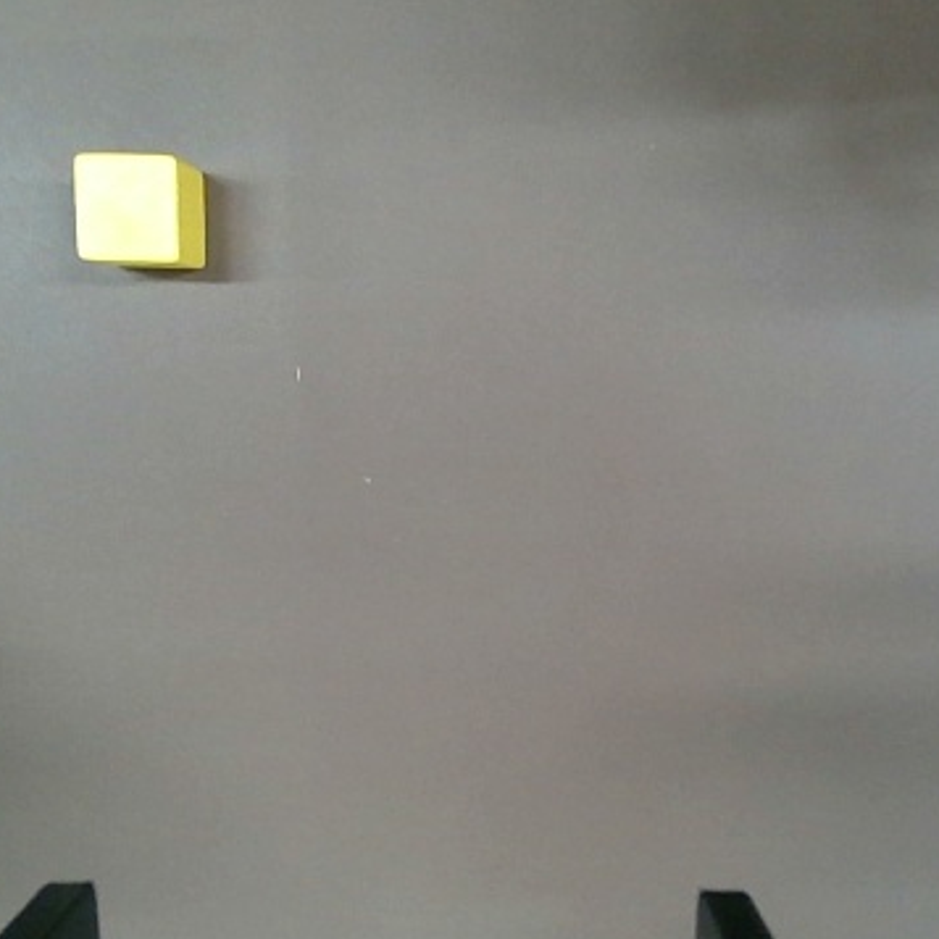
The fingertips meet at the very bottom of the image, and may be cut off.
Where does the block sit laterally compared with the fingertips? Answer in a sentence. I'd say 14.6 cm to the left.
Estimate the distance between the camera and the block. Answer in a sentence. I'd estimate 48.5 cm.
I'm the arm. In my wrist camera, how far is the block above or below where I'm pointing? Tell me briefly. Just 18.2 cm up.
